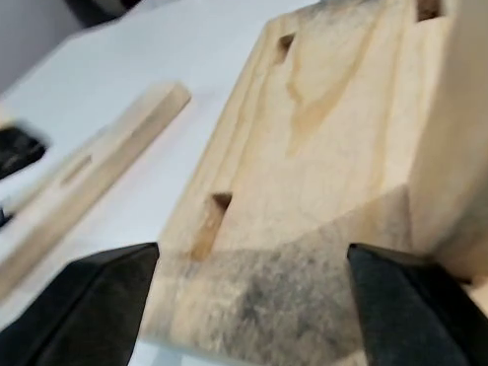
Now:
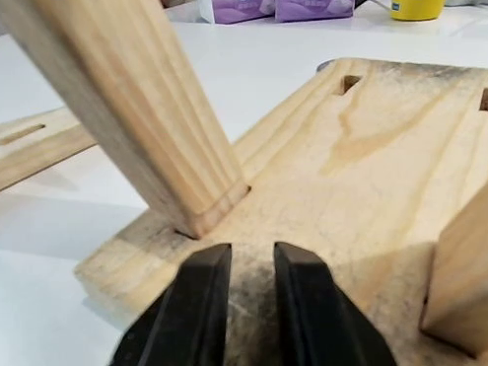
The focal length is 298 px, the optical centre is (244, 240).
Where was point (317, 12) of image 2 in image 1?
out of view
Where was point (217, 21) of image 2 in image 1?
out of view
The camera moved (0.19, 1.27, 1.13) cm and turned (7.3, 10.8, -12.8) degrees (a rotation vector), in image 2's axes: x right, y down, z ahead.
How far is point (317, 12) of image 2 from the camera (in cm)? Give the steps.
Match in image 1: out of view, so can't triangulate
Depth by eye ≈ 46.1 cm
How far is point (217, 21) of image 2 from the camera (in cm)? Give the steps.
Match in image 1: out of view, so can't triangulate
Depth by eye ≈ 49.6 cm
